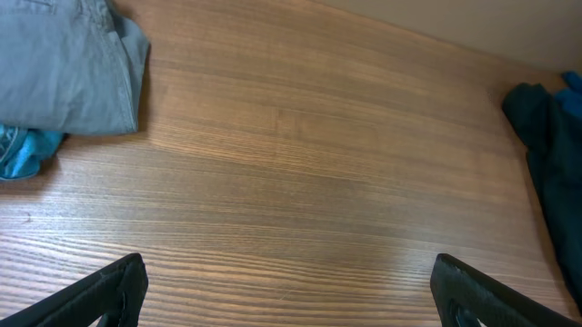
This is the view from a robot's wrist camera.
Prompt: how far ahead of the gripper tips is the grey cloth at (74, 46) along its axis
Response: 27.4 centimetres

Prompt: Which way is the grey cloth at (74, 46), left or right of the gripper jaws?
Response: Left

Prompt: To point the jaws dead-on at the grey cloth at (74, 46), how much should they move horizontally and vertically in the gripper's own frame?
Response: Left by 23.9 centimetres / up by 4.7 centimetres

